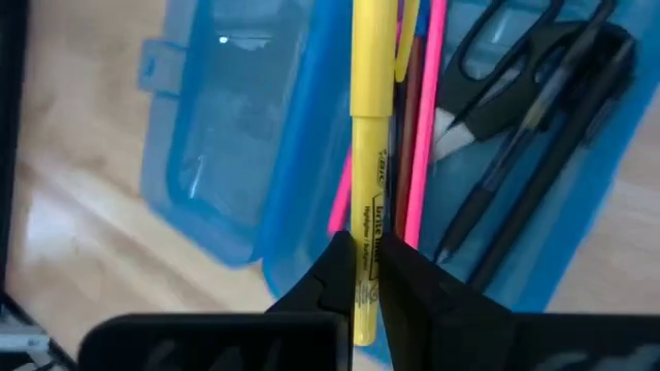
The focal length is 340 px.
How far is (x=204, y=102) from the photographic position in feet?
0.81

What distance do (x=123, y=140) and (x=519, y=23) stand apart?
1.011 feet

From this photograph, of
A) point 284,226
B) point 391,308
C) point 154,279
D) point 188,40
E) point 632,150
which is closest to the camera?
point 391,308

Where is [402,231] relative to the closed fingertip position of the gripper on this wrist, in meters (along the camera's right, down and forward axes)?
(0.028, 0.005, 0.071)

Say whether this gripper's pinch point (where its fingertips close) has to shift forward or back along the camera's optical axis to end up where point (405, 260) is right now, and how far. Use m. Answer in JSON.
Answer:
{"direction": "back", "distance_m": 0.029}

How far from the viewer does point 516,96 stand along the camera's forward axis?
148 mm

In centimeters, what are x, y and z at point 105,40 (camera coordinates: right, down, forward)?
(-19.8, -12.9, 29.0)

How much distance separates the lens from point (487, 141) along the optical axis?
6.56 inches

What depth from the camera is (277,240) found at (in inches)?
8.09

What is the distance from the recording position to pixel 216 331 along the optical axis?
0.112 feet

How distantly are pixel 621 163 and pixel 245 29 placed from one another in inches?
8.87

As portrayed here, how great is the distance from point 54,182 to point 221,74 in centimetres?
25.3

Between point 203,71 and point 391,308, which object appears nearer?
point 391,308

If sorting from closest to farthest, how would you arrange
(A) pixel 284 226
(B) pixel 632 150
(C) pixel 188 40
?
1. (B) pixel 632 150
2. (A) pixel 284 226
3. (C) pixel 188 40

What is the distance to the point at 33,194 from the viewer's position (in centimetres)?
37.0

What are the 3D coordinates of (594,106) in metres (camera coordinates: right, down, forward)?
(0.106, -0.033, 0.133)

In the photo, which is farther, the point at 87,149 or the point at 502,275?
the point at 87,149

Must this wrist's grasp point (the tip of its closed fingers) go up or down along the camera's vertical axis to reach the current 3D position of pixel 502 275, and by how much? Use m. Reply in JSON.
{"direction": "down", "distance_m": 0.026}

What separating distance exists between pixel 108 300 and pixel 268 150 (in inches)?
9.81

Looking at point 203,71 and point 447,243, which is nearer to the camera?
point 447,243

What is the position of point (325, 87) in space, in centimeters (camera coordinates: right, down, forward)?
(-0.4, -5.5, 18.5)

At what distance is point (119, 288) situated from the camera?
322 mm

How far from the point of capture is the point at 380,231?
0.09 meters

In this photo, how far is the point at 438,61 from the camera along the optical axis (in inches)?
6.41

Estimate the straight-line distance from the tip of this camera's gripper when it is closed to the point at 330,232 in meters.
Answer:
0.09

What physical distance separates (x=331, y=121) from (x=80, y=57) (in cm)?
27.1

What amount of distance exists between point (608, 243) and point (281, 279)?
173 millimetres
